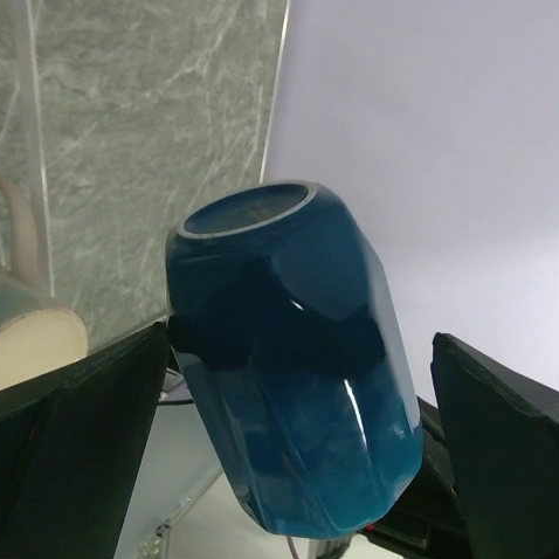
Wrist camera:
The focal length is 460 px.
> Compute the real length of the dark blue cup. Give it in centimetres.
12.7 cm
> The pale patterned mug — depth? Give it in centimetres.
22.1 cm
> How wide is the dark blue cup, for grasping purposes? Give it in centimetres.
7.1 cm
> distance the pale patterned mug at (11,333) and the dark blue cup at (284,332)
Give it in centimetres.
16.7 cm
